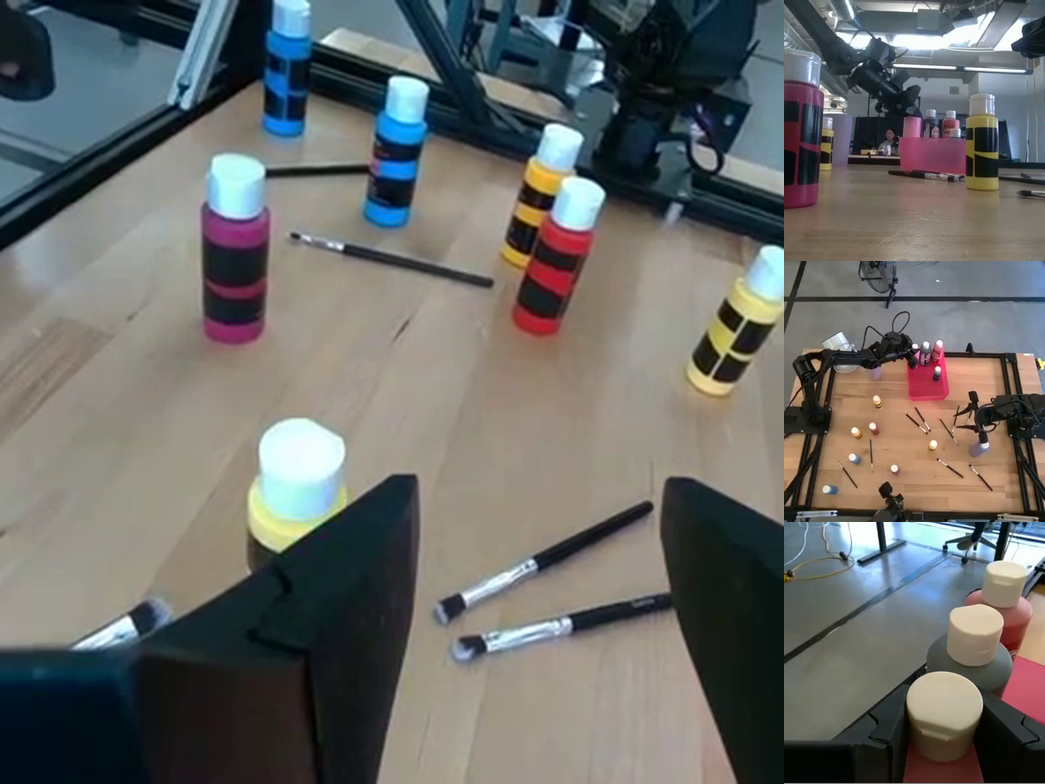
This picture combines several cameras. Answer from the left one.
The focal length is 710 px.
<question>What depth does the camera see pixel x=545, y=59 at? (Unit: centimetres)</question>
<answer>Its depth is about 291.2cm.</answer>
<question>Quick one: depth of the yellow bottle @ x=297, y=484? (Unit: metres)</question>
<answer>0.229m or so.</answer>
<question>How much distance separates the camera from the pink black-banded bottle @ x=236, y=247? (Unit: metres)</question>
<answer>It's 0.366m away.</answer>
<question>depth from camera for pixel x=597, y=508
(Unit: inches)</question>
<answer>14.2in or so.</answer>
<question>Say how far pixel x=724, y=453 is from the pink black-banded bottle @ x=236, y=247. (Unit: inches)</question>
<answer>It comes to 11.8in.</answer>
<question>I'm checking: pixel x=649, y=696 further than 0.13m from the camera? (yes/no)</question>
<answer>yes</answer>
